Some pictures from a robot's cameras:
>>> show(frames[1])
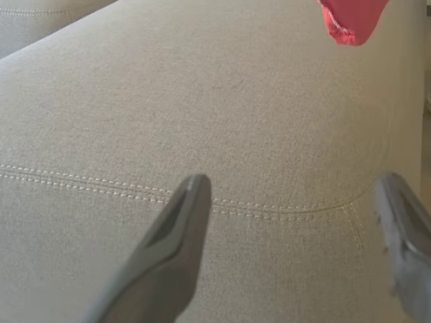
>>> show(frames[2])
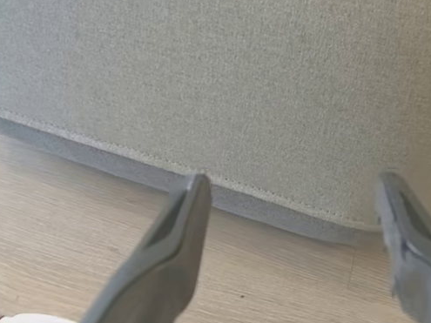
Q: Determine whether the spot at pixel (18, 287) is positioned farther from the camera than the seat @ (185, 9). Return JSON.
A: {"answer": true}
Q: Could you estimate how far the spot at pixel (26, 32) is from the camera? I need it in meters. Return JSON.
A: {"answer_m": 0.368}
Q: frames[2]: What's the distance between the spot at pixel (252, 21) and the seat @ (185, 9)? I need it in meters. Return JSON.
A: {"answer_m": 0.047}
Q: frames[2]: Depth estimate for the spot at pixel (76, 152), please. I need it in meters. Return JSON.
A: {"answer_m": 0.481}
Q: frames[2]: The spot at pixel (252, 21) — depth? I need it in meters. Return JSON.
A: {"answer_m": 0.279}
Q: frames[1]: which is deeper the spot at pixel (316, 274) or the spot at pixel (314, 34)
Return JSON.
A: {"answer": "spot at pixel (314, 34)"}
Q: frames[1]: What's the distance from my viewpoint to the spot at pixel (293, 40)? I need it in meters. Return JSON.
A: {"answer_m": 0.500}
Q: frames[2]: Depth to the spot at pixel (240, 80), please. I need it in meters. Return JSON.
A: {"answer_m": 0.308}
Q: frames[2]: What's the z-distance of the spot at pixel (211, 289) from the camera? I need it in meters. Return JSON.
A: {"answer_m": 0.457}
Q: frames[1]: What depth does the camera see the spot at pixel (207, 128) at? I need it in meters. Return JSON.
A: {"answer_m": 0.390}
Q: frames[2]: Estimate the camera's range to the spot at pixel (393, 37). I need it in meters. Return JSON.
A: {"answer_m": 0.249}
